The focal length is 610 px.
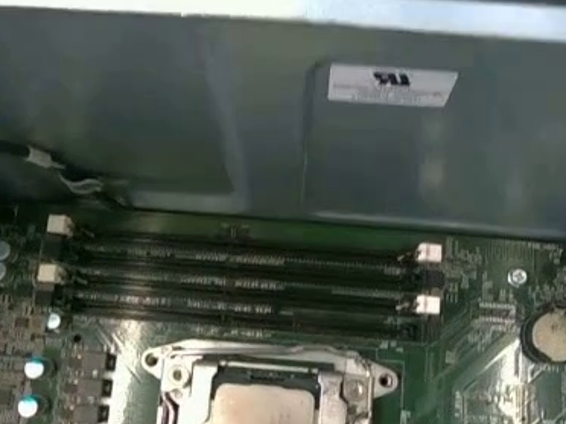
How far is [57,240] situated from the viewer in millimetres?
241

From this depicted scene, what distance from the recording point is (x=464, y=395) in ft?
0.775

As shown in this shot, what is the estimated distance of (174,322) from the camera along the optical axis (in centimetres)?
24.6

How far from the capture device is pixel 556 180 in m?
0.196

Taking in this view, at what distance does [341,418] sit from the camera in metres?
0.227

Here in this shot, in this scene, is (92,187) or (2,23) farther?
(92,187)

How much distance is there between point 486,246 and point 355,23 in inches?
6.56

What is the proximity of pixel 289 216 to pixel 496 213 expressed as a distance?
0.273ft

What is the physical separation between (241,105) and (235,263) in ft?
0.326

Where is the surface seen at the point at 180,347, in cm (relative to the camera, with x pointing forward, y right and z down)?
(23.9, -4.2, 5.5)

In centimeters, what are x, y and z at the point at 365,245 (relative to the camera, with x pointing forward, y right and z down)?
(25.4, 3.5, 1.4)

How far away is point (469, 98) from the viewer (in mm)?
151

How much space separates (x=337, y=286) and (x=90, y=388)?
0.107 meters

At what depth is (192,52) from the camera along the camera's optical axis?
0.444 ft

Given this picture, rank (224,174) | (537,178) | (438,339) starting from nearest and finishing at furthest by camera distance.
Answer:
1. (537,178)
2. (224,174)
3. (438,339)

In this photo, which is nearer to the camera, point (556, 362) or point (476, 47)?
point (476, 47)

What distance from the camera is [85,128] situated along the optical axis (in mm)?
193

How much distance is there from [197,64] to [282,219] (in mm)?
126

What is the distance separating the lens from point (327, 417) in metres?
0.227

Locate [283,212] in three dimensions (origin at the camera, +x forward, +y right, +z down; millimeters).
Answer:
(255, 0, 0)

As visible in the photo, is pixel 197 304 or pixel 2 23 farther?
pixel 197 304

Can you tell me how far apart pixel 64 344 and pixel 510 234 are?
0.191 meters

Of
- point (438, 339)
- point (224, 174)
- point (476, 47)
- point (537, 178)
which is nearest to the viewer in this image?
point (476, 47)
